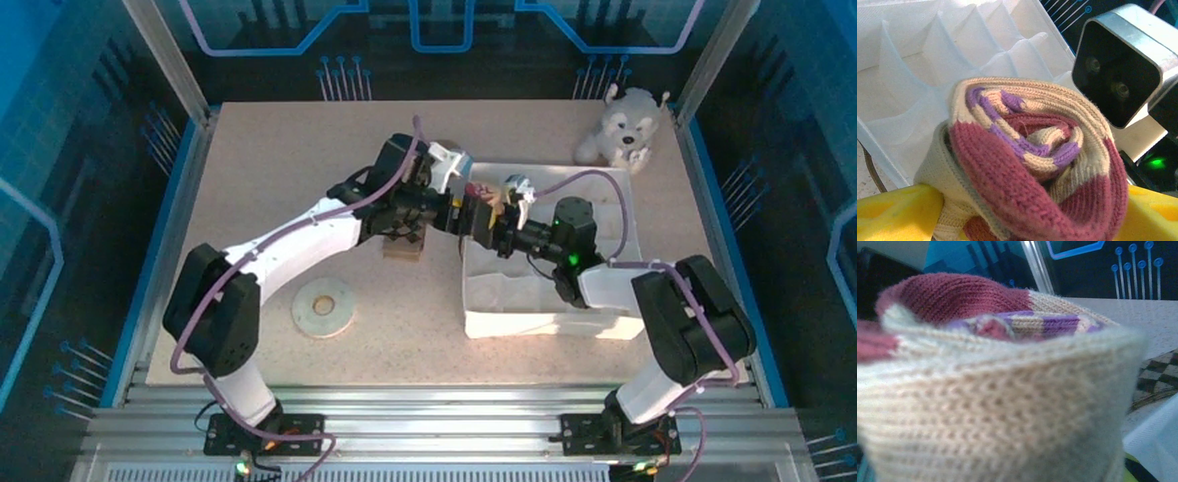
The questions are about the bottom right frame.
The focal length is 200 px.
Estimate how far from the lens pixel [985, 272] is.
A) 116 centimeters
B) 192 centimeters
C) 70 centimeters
C
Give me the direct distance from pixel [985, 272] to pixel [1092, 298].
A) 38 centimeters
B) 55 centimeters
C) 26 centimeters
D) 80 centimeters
A
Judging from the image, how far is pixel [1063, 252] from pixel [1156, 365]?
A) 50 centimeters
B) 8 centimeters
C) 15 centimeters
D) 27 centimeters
A
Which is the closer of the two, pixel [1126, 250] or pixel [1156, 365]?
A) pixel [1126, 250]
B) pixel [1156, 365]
B
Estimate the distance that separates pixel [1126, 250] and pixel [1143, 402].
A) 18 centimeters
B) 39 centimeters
B
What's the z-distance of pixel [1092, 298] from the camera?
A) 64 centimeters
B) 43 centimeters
A
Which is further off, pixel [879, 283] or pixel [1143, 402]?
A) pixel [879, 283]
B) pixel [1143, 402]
B
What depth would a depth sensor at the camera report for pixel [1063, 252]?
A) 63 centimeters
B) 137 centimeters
A
